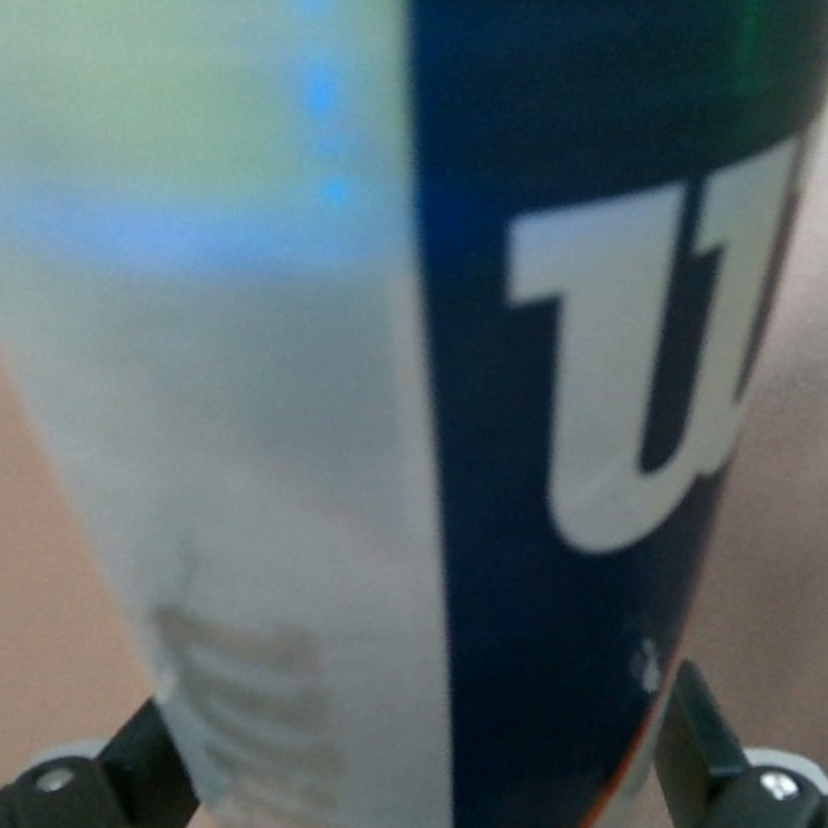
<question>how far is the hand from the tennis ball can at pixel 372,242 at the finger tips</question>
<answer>Looks like 13.5 cm.</answer>
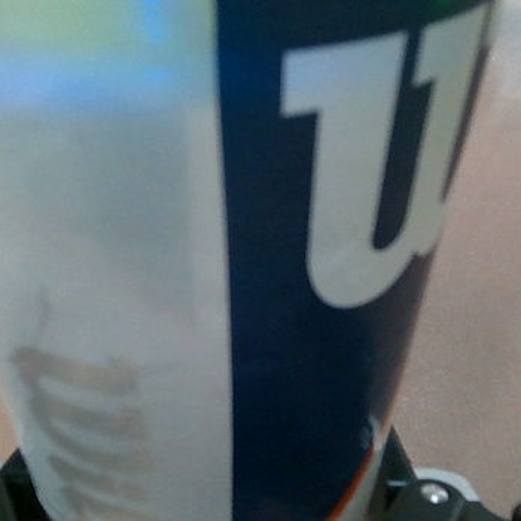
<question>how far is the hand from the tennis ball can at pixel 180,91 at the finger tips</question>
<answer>Looks like 13.5 cm.</answer>
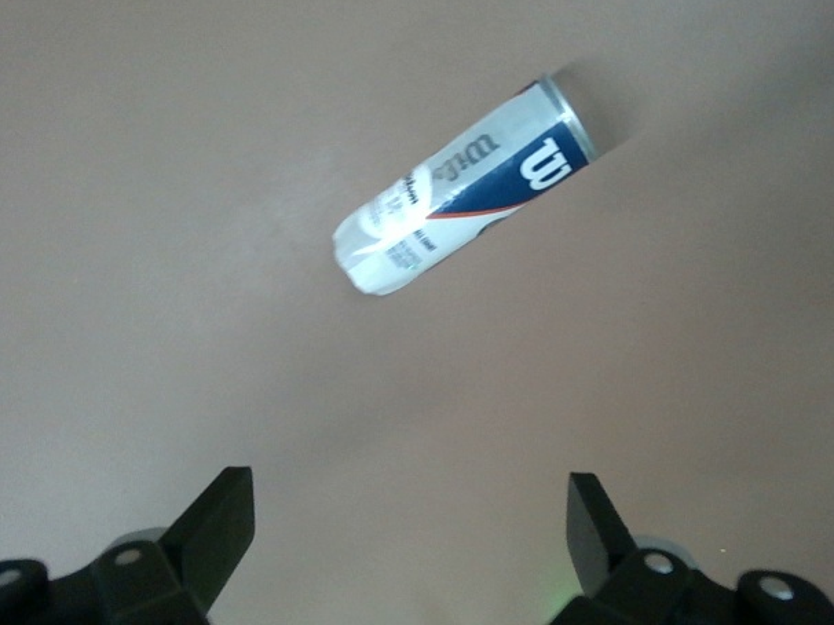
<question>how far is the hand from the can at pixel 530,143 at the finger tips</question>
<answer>Looks like 28.2 cm.</answer>
